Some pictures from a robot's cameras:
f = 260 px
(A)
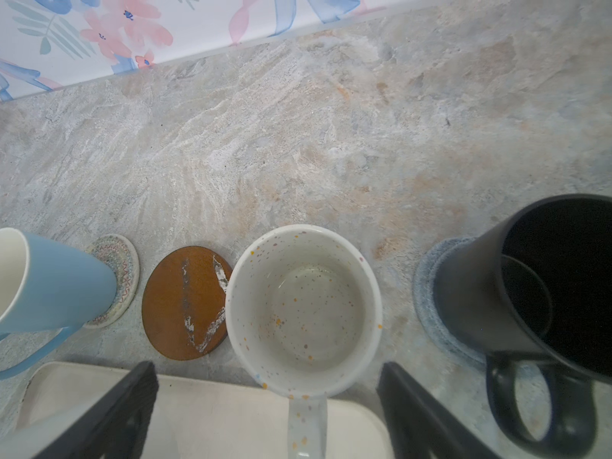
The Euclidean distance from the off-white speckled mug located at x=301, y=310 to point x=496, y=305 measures thirteen centimetres.
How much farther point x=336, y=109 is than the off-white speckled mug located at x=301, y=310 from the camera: eight centimetres.
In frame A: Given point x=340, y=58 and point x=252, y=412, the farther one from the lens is point x=340, y=58.
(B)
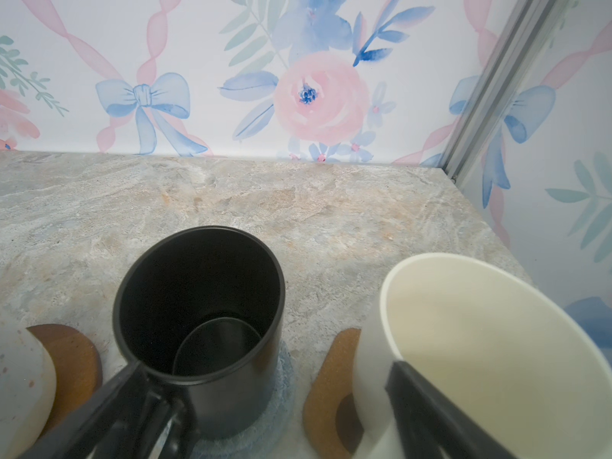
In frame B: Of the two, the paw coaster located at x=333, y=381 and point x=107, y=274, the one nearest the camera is the paw coaster located at x=333, y=381.
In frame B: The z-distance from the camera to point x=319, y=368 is twenty centimetres.
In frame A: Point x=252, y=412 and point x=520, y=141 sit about thirty-four centimetres from each other.
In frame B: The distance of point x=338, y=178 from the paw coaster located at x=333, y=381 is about twenty-seven centimetres.
